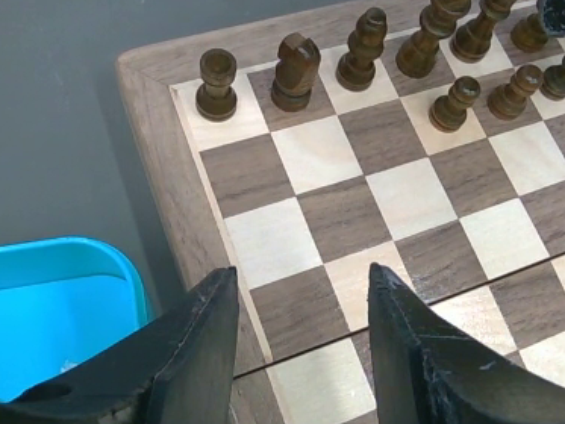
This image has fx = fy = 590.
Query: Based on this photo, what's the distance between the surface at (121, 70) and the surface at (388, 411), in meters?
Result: About 0.190 m
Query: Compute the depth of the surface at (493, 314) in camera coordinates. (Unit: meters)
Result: About 0.231 m
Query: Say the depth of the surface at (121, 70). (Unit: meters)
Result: About 0.248 m
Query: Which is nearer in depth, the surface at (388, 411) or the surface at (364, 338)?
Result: The surface at (388, 411)
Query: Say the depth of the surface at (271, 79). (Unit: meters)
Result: About 0.255 m
